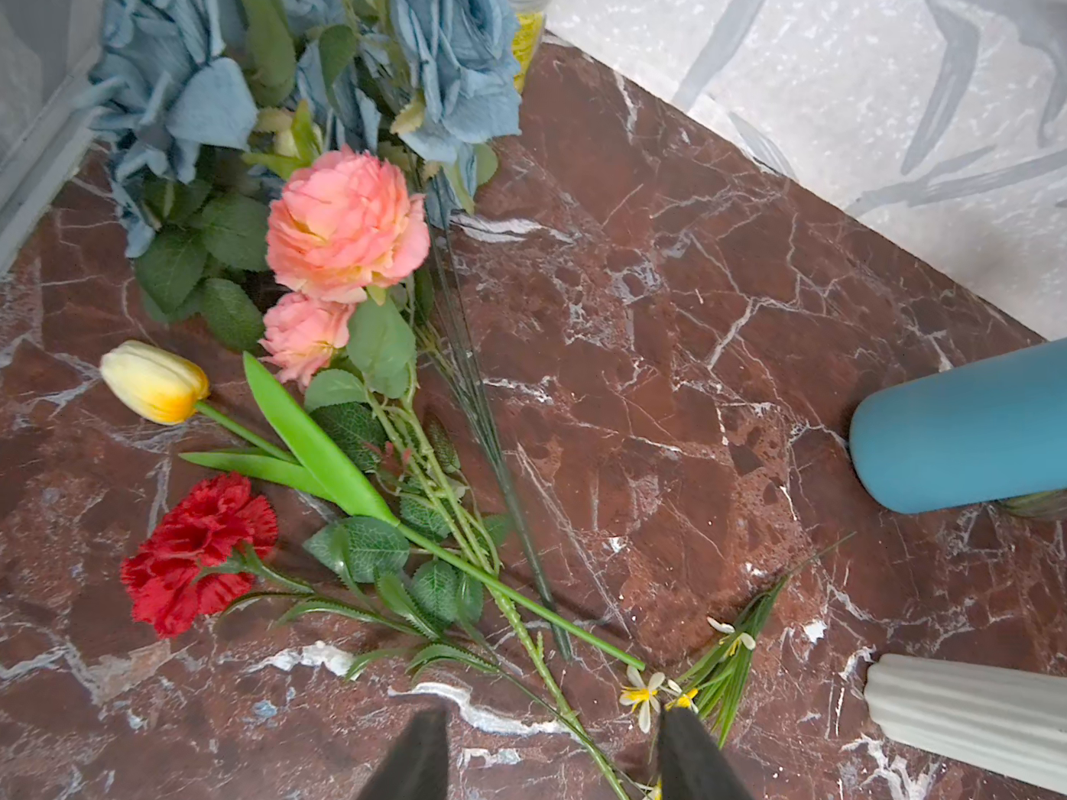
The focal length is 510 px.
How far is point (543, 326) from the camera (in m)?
0.367
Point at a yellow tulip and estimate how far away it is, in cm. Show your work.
Pixel: (153, 381)
Edge pixels: (136, 413), (168, 351)
Span in pixels = sqrt((168 - 136)^2 + (413 - 351)^2) = 70 px
Physical span: about 3.3 cm
Distance = focal length * physical span / span in pixels = 510 * 3.3 / 70 = 24.0 cm
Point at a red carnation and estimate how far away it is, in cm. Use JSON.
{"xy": [197, 554], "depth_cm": 22.7}
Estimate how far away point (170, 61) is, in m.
0.221
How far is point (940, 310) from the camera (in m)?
0.520
